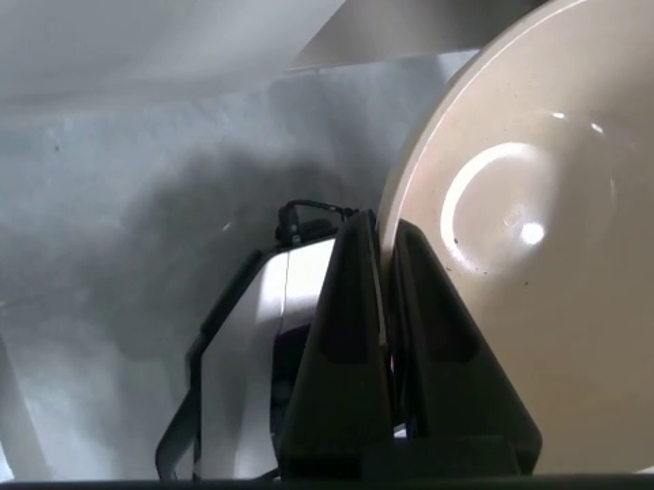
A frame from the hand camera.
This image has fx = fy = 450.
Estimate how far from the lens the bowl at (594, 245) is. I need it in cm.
around 15.8 centimeters
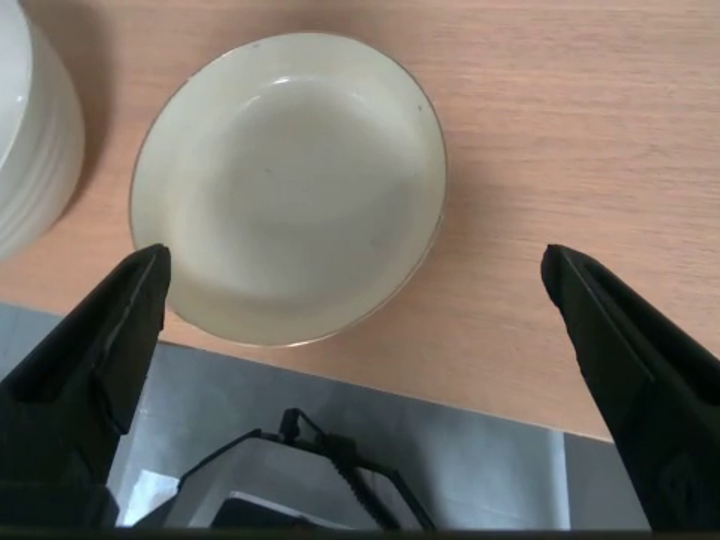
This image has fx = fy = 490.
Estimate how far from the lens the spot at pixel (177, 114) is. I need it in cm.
around 21.7 centimeters
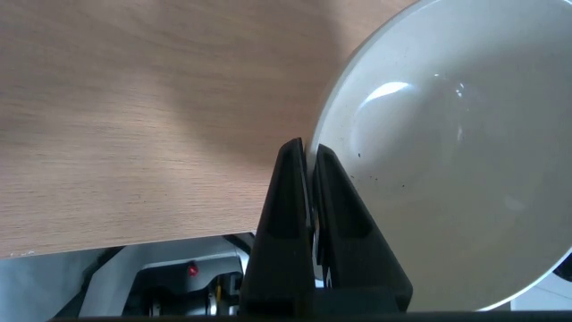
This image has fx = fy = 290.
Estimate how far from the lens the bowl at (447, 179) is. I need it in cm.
around 16.9 centimeters
